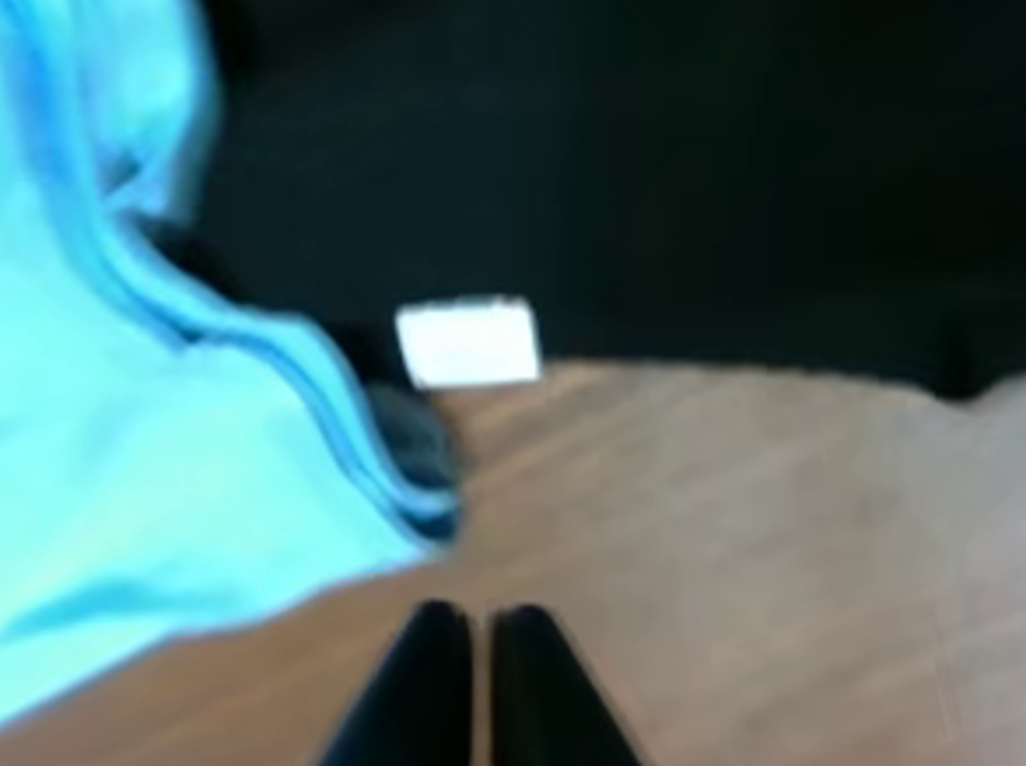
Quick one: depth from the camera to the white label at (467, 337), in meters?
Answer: 0.241
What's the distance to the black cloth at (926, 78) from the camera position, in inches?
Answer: 7.7
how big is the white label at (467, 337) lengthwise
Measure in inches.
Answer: 1.1
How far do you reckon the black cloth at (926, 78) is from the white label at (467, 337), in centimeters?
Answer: 10.3
